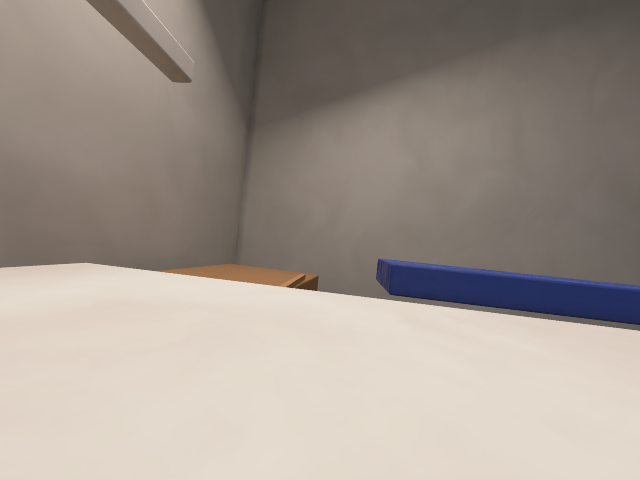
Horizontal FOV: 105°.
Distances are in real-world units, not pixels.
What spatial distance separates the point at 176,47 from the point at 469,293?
0.936 metres

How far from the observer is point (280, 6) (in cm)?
184.3

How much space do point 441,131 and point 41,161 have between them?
1.946 m

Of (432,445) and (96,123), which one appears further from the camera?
(96,123)

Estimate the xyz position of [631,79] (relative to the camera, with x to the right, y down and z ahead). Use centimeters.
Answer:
(197.1, -101.6, 156.5)

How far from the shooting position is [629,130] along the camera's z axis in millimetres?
1558

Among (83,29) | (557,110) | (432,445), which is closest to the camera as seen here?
(432,445)

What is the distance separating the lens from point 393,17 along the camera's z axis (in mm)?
1746

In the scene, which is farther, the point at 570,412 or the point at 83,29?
the point at 83,29

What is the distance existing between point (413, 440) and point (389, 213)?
5.515 feet

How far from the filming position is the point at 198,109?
125.3cm

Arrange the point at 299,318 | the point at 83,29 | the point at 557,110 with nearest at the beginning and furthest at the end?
the point at 299,318 < the point at 83,29 < the point at 557,110

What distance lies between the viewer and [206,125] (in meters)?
1.331

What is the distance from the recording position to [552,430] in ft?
0.405

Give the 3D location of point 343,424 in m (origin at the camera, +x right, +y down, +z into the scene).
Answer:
(0.011, 0.084, 0.113)

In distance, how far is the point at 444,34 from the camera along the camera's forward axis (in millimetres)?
1703

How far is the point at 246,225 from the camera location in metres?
1.820

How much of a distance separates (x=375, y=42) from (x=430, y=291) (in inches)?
78.45

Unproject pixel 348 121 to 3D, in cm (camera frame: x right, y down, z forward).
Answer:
(20.3, -84.3, 175.9)

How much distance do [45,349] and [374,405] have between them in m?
0.199

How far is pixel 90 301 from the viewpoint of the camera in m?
0.251

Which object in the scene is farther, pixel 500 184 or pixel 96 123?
pixel 500 184

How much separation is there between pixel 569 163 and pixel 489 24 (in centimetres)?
107.1
